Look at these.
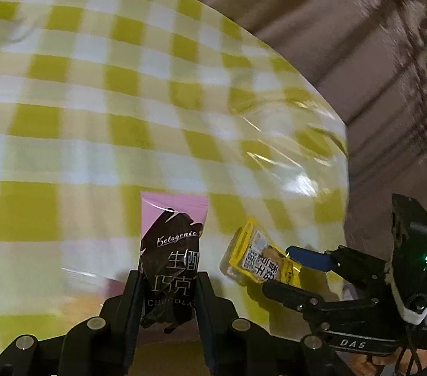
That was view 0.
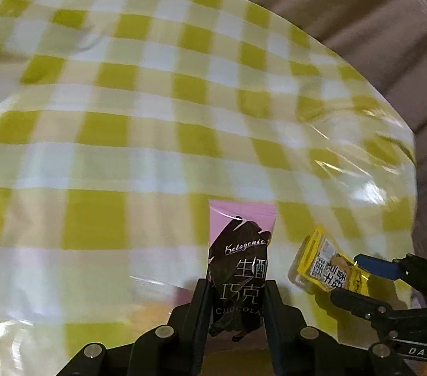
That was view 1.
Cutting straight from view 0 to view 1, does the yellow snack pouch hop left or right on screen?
right
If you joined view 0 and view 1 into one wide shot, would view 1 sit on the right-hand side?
no
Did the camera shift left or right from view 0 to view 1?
left
